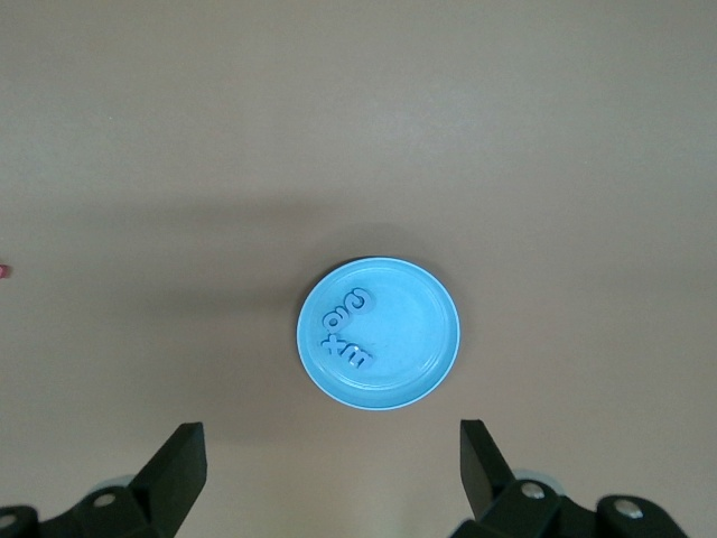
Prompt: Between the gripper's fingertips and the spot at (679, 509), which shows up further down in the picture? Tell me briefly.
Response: The spot at (679, 509) is further down in the picture.

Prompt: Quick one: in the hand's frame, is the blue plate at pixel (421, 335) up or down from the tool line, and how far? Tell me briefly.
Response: It's 0.066m down.

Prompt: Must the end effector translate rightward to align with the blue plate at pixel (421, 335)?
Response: yep

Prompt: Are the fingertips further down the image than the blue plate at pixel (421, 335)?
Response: Yep.

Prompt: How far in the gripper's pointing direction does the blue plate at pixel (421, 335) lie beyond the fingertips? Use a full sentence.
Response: To be level with the blue plate at pixel (421, 335), the gripper must still advance 0.377m.

